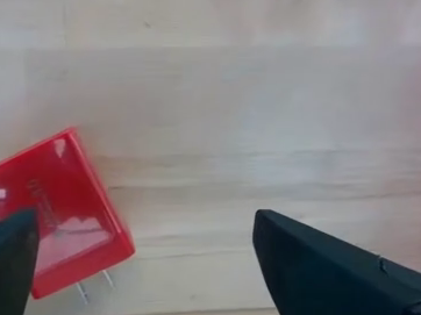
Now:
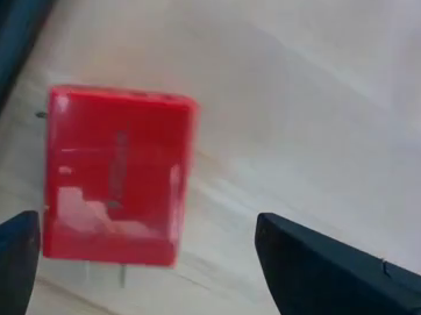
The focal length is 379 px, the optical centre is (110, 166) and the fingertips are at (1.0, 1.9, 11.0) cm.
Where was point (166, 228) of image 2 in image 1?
[109, 227]
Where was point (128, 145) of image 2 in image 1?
[42, 184]
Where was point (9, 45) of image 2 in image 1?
out of view
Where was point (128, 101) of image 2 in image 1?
[22, 156]
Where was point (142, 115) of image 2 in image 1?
[38, 159]
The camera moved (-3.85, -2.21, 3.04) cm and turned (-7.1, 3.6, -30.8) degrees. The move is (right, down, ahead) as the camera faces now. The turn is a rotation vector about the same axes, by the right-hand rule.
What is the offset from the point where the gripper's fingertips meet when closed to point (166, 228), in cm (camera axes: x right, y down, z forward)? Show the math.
Match in image 1: (109, 227)
Lens distortion: small
With the camera's turn undone = (109, 227) rotated by (7.1, -3.6, 30.8) degrees = (68, 167)
Shift in x = 68 - 166 = -98 px
Pixels from centre = 68 - 110 = -42 px
Depth = (focal length * move right - pixels from centre * move ahead) / shift = (379 * (-3.85) - (-42) * 3.04) / (-98) = (-1459.15 - (-127.68)) / (-98) = -1331.47 / (-98) = 13.6 cm
Right of the camera = (x - centre x) * depth / focal length = (166 - 110) * 13.6 / 379 = 2.0 cm
Down from the camera = (y - centre y) * depth / focal length = (228 - 166) * 13.6 / 379 = 2.2 cm
From the fingertips = (right, down, depth) - fingertips = (2.0, 2.2, 13.6) - (1.0, 1.9, 11.0) = (1.0, 0.3, 2.6) cm
Between the fingers? no
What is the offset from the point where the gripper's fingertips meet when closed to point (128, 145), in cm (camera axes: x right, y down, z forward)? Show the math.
Match in image 1: (42, 184)
Lens distortion: small
With the camera's turn undone = (42, 184) rotated by (7.1, -3.6, 30.8) degrees = (30, 95)
Shift in x = 30 - 128 = -98 px
Pixels from centre = 30 - 110 = -80 px
Depth = (focal length * move right - pixels from centre * move ahead) / shift = (379 * (-3.85) - (-80) * 3.04) / (-98) = (-1459.15 - (-243.2)) / (-98) = -1215.95 / (-98) = 12.4 cm
Right of the camera = (x - centre x) * depth / focal length = (128 - 110) * 12.4 / 379 = 0.6 cm
Down from the camera = (y - centre y) * depth / focal length = (145 - 166) * 12.4 / 379 = -0.7 cm
From the fingertips = (right, down, depth) - fingertips = (0.6, -0.7, 12.4) - (1.0, 1.9, 11.0) = (-0.4, -2.6, 1.4) cm
Between the fingers? no
